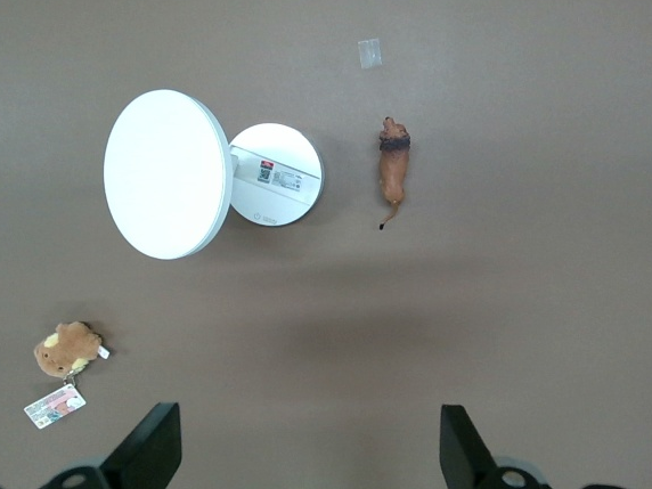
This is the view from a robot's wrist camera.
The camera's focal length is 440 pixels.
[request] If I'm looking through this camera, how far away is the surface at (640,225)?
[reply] approximately 51.6 cm
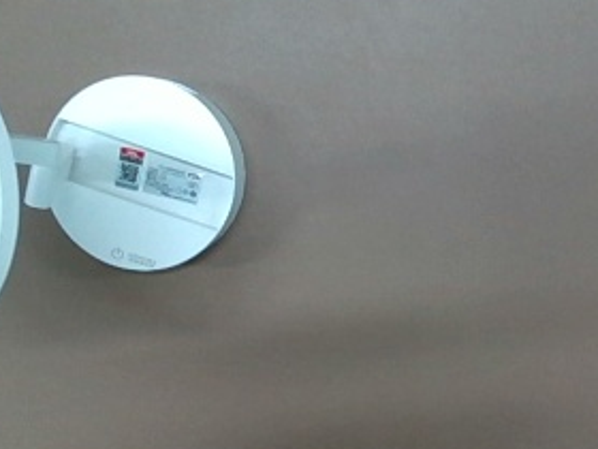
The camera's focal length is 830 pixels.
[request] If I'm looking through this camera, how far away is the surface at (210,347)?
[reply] approximately 55.9 cm
